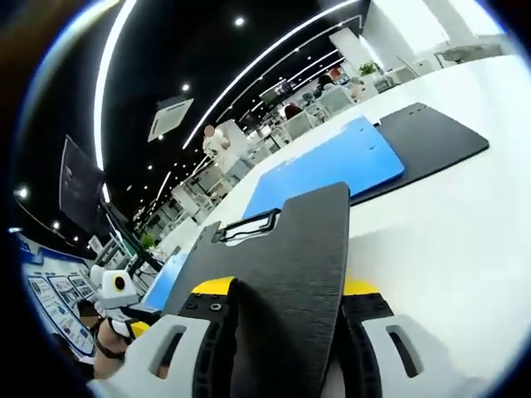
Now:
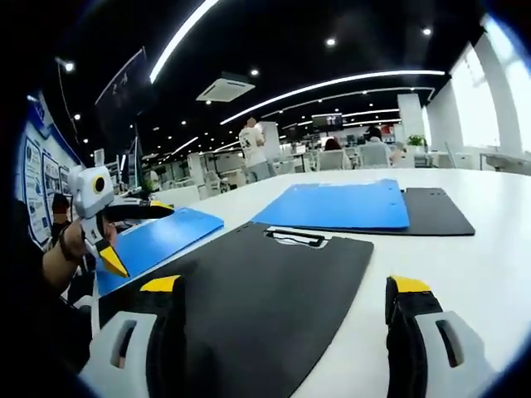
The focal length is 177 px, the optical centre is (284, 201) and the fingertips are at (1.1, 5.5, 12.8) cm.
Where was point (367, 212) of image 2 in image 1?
[351, 170]
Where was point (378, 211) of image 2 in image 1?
[362, 164]
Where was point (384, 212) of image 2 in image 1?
[369, 162]
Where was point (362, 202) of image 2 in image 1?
[337, 162]
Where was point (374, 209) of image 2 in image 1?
[356, 163]
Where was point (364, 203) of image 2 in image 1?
[340, 162]
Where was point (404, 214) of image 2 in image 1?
[392, 154]
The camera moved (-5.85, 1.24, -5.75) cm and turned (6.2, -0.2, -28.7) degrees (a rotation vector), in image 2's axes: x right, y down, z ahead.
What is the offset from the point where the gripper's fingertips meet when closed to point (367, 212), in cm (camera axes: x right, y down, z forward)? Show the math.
Match in image 1: (351, 170)
Lens distortion: too large to triangulate
Estimated depth ≈ 29.5 cm
Right of the camera ≈ 15.2 cm
Down from the camera ≈ 2.0 cm
From the fingertips = (right, down, depth) - fingertips = (15.2, 2.0, 29.5) - (1.1, 5.5, 12.8) = (14.1, -3.5, 16.7) cm
Is that point where the fingertips would close? no
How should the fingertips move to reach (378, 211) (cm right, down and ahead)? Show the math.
Match in image 1: (362, 164)
Lens distortion: too large to triangulate
Estimated depth ≈ 28.4 cm
Right of the camera ≈ 17.0 cm
Down from the camera ≈ 1.8 cm
From the fingertips = (right, down, depth) - fingertips = (17.0, 1.8, 28.4) - (1.1, 5.5, 12.8) = (15.9, -3.7, 15.6) cm
Is that point where the fingertips would close? no
